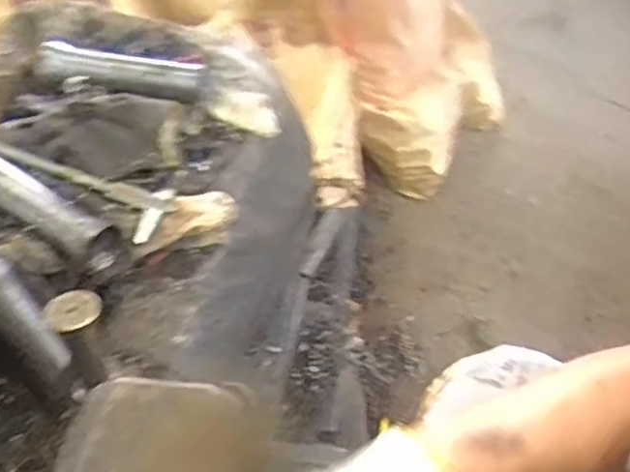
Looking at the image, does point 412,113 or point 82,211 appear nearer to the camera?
point 82,211

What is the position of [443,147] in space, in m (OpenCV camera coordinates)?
(0.388, -0.267, 2.136)

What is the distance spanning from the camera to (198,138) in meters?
0.859

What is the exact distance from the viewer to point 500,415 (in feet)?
3.580

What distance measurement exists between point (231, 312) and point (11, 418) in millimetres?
251

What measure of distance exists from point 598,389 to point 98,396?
369 millimetres

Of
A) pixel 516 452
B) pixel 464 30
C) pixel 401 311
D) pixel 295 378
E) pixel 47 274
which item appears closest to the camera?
pixel 516 452

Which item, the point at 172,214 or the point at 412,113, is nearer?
the point at 172,214

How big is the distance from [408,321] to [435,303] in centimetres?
9.0

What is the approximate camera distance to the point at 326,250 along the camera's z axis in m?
1.189

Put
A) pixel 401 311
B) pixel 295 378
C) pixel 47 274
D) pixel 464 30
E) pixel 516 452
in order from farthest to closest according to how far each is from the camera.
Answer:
pixel 464 30 → pixel 401 311 → pixel 295 378 → pixel 47 274 → pixel 516 452

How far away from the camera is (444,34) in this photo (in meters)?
2.099

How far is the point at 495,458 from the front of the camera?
14.36 inches

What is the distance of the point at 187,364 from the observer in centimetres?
71.3

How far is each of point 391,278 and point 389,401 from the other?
32.0 cm

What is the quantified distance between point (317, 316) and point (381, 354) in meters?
0.653

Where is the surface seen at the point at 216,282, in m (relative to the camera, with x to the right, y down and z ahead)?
(-0.107, 0.051, 0.783)

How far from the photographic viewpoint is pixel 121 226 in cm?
76.1

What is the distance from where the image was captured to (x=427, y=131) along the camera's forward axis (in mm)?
2135

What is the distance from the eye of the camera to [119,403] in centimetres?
53.7

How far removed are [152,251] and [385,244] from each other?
112.6cm

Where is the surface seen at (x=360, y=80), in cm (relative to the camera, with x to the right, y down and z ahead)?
(13.3, -45.4, 208.8)

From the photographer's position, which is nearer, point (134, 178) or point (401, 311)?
point (134, 178)
